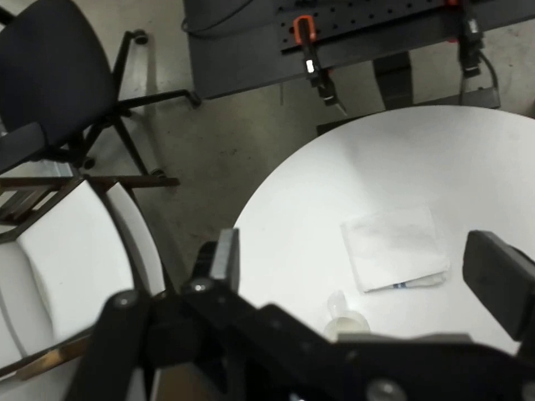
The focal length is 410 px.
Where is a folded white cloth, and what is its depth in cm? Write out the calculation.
Location: (395, 248)
Opposite edges: (349, 256), (445, 243)
Span in the image = √((445 - 349)² + (256 - 243)²) = 97 px
Physical span ≈ 19.3 cm
Depth = focal length × physical span / span in the image = 410 × 19.3 / 97 = 81.6 cm
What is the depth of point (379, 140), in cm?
87.2
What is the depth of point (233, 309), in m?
0.105
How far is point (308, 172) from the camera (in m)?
0.927
